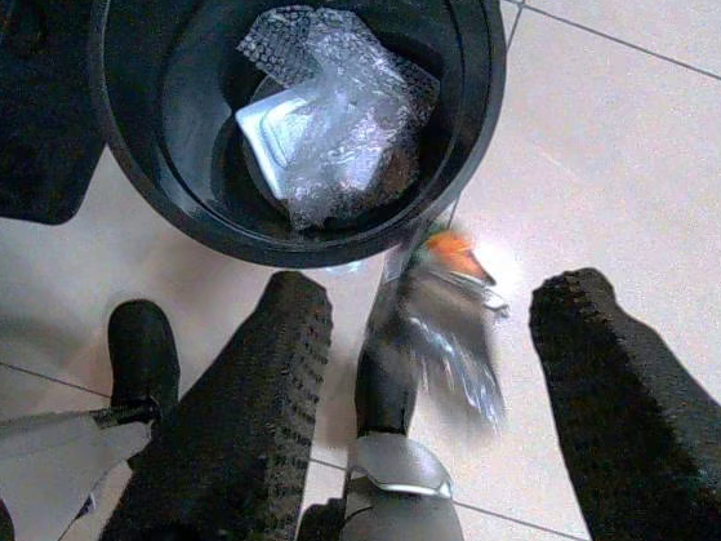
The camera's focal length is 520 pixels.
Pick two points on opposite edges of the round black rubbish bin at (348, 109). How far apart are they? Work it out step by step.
True span ≈ 24.1 cm
Opposite edges: (97, 109), (499, 109)
Span in pixels = 499 − 97 = 402 px
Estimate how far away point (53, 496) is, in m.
0.344
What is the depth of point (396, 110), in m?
0.465
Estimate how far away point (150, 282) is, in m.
0.558
